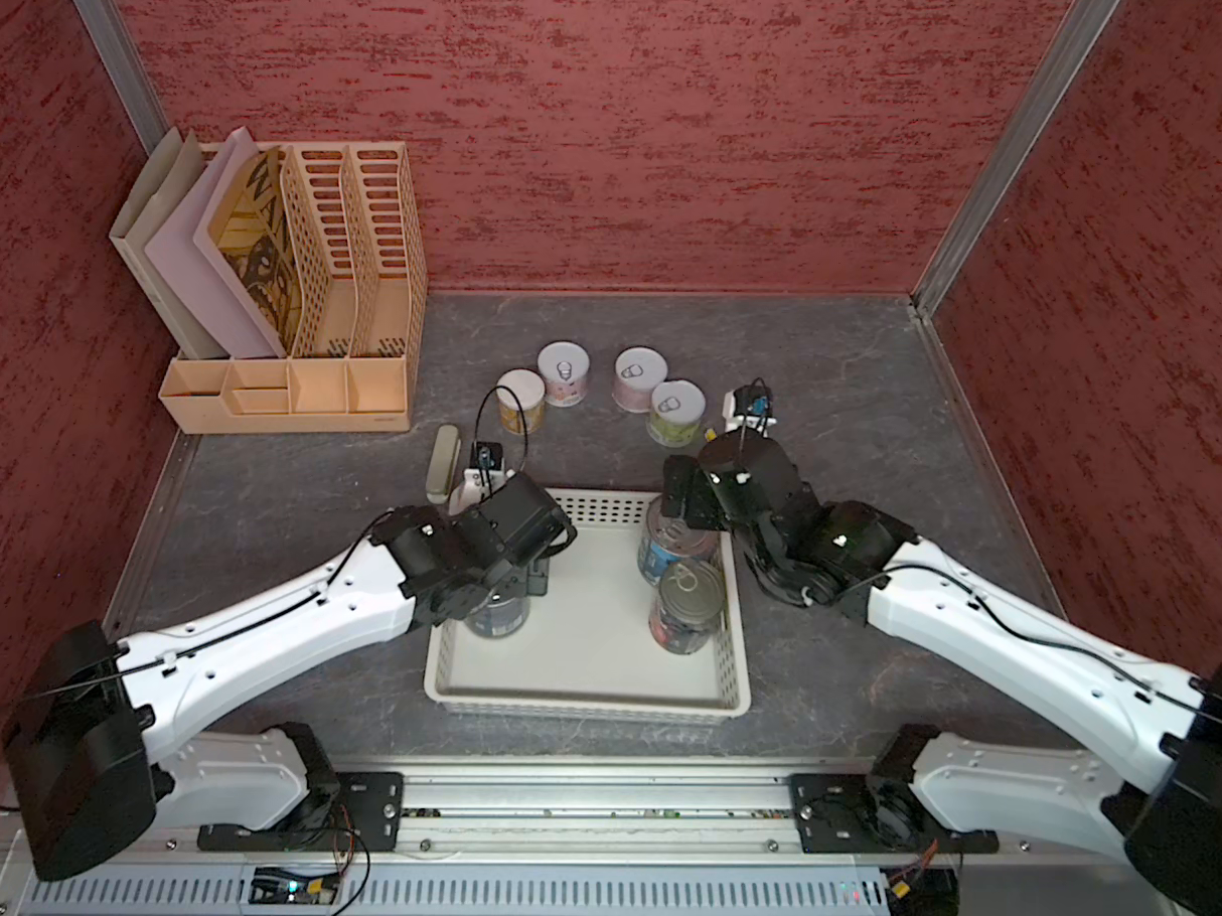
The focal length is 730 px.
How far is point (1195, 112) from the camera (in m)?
0.759
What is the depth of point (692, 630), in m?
0.802
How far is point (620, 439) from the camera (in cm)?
105.5
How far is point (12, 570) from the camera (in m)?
0.767
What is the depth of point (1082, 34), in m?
0.901
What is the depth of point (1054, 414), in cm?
96.8
